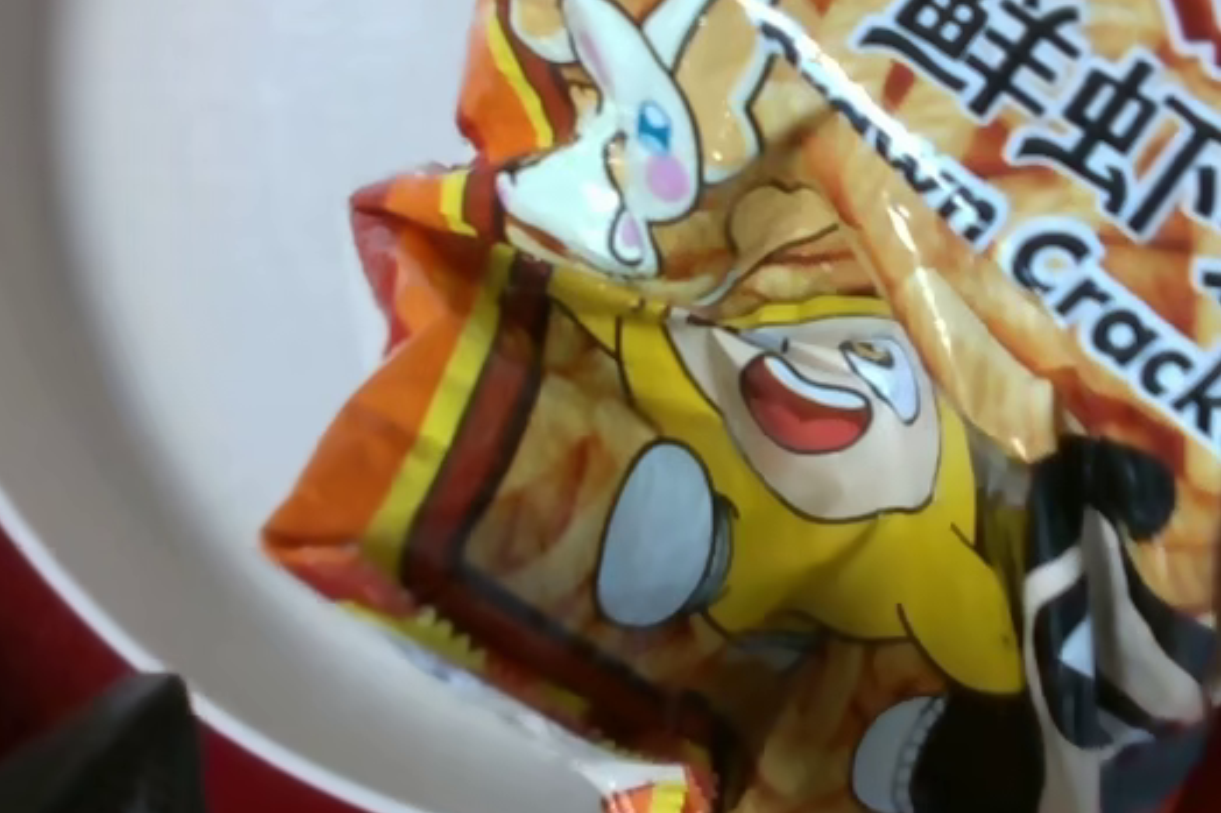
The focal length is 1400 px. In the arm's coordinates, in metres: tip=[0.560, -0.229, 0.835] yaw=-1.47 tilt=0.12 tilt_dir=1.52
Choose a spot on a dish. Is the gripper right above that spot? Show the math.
Dish: at (227, 189)
Where the gripper would land: (777, 488)
Gap right in the image ≈ -0.085 m
Gap up in the image ≈ 0.026 m
Image right, in the arm's axes = (cos(yaw), sin(yaw)) = (cos(-1.47), sin(-1.47)) = (0.101, -0.995)
Image up, in the arm's axes = (-sin(yaw), cos(yaw)) = (0.995, 0.101)
Move = gap right · image right + gap up · image up = -0.085 · (0.101, -0.995) + 0.026 · (0.995, 0.101) = (0.017, 0.087) m
New position = tip + move = (0.560, -0.229) + (0.017, 0.087) = (0.577, -0.142) m
Distance to move = √(0.017² + 0.087²) = 0.089 m
Lined up (within 0.02 m)? 0.089 ≥ 0.02, so no
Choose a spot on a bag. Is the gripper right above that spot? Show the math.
Bag: at (877, 425)
Where the gripper would land: (777, 488)
Gap right in the image ≈ 0.012 m
Gap up in the image ≈ 0.004 m
Image right, in the arm's axes = (cos(yaw), sin(yaw)) = (cos(-1.47), sin(-1.47)) = (0.101, -0.995)
Image up, in the arm's axes = (-sin(yaw), cos(yaw)) = (0.995, 0.101)
Move = gap right · image right + gap up · image up = 0.012 · (0.101, -0.995) + 0.004 · (0.995, 0.101) = (0.005, -0.012) m
New position = tip + move = (0.560, -0.229) + (0.005, -0.012) = (0.565, -0.241) m
Distance to move = √(0.005² + (-0.012)²) = 0.013 m
Lined up (within 0.02 m)? 0.013 < 0.02, so yes
